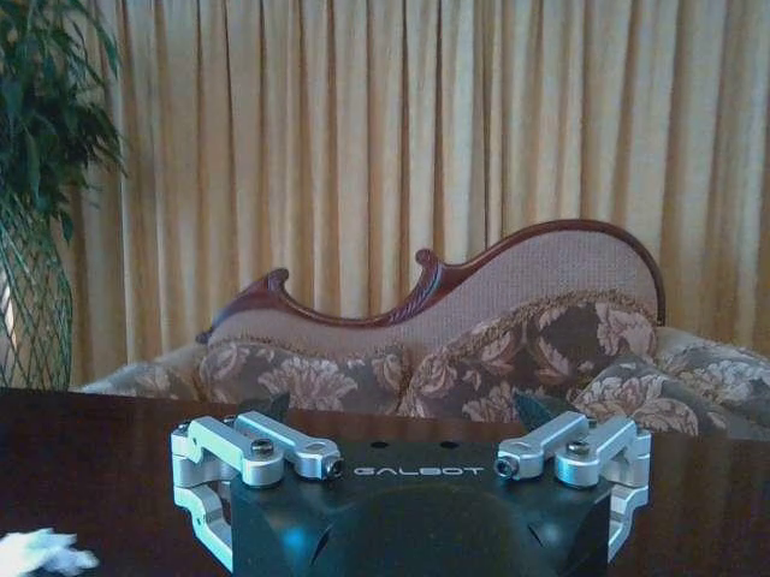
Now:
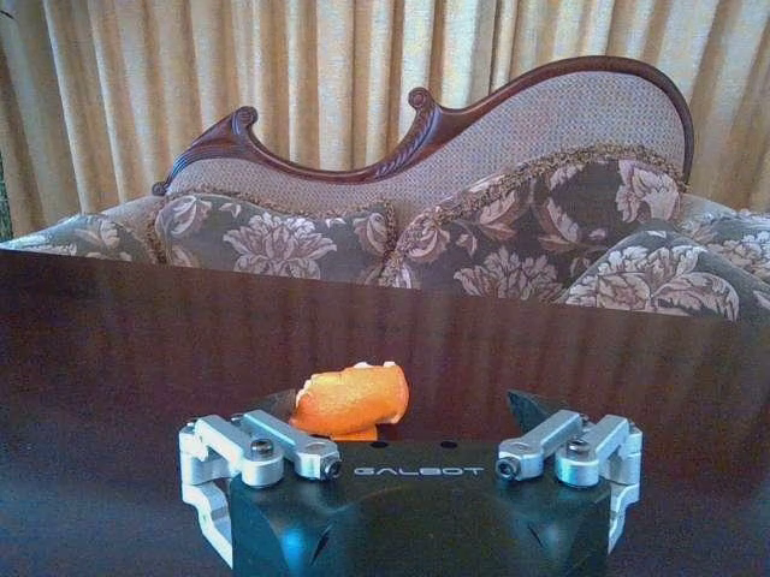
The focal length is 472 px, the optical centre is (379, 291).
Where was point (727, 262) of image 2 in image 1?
[685, 388]
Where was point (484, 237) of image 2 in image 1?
[486, 373]
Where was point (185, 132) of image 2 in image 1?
[225, 290]
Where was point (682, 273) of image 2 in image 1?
[650, 399]
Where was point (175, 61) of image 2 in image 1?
[220, 232]
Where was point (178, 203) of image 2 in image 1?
[221, 351]
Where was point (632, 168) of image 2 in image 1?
[607, 310]
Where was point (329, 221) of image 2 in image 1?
[350, 363]
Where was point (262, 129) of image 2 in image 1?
[292, 285]
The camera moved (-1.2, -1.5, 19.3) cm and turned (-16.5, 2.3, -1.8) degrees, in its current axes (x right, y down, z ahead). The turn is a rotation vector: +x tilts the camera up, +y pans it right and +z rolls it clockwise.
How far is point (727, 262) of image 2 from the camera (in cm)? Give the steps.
In image 1: (685, 388)
Lens distortion: small
Without the rotation = (685, 388) rotated by (16.5, -2.3, 1.8) degrees = (652, 259)
Parallax in x = 652 - 727 = -75 px
Pixels from centre = 652 - 379 = 273 px
Depth = (focal length * move right - pixels from centre * move ahead) / parallax = (472 * (-1.2) - 273 * 19.3) / (-75) = (-566.4 - 5268.9) / (-75) = -5835.3 / (-75) = 77.8 cm
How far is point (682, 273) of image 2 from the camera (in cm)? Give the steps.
In image 1: (650, 399)
Lens distortion: small
Without the rotation = (650, 399) rotated by (16.5, -2.3, 1.8) degrees = (618, 268)
Parallax in x = 618 - 682 = -64 px
Pixels from centre = 618 - 379 = 239 px
Depth = (focal length * move right - pixels from centre * move ahead) / parallax = (472 * (-1.2) - 239 * 19.3) / (-64) = (-566.4 - 4612.7) / (-64) = -5179.1 / (-64) = 80.9 cm
